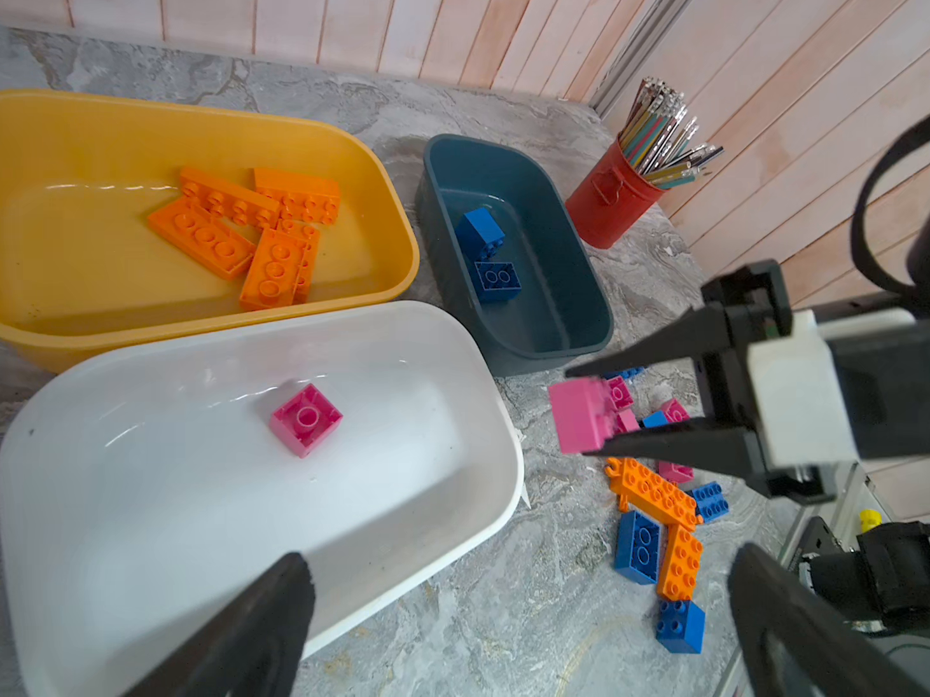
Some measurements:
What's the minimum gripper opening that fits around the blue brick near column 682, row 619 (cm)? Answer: About 3.8 cm across.
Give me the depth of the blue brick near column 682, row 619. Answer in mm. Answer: Maybe 361 mm.
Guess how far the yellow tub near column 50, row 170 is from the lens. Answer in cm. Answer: The depth is 27.6 cm.
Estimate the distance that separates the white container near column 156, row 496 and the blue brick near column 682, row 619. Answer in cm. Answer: That's roughly 39.0 cm.
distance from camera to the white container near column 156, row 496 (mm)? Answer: That's 242 mm.
